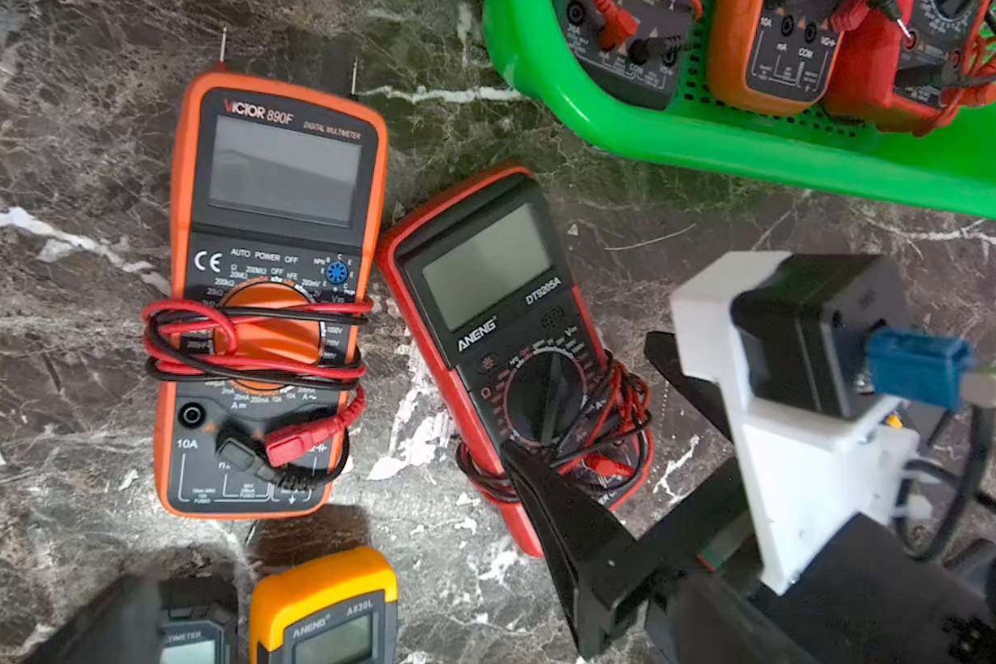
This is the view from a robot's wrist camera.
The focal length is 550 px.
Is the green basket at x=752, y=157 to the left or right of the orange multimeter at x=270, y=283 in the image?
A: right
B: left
A: right

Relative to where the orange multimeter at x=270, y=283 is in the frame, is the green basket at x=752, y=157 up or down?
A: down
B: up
B: up

